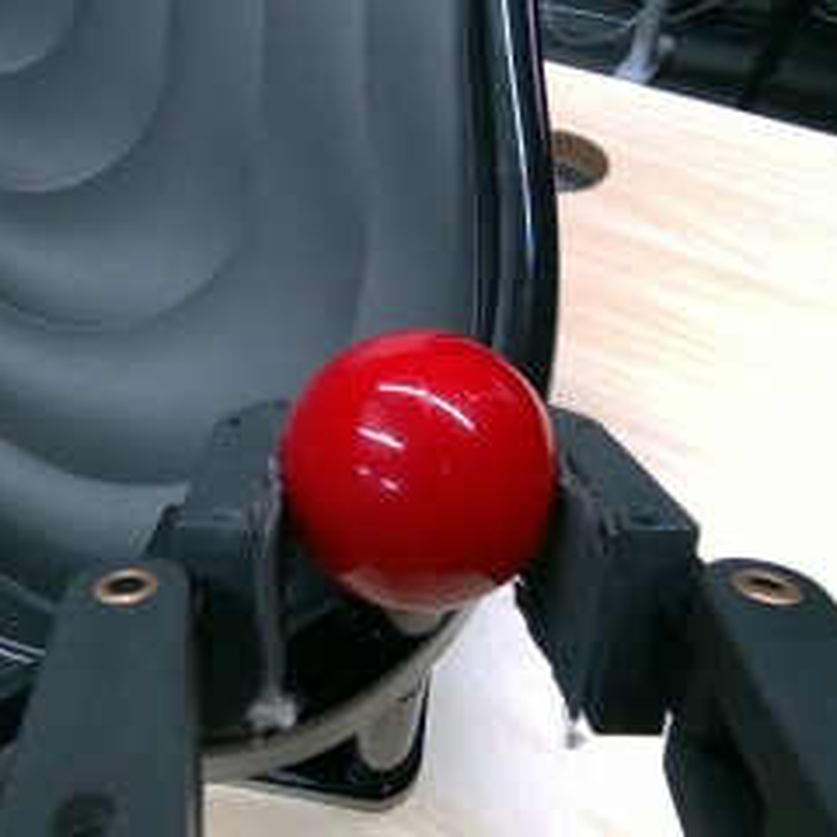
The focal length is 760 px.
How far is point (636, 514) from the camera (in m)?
0.075
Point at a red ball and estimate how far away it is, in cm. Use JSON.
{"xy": [416, 444], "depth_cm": 8.2}
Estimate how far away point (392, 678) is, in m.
0.102
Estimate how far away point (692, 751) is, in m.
0.071
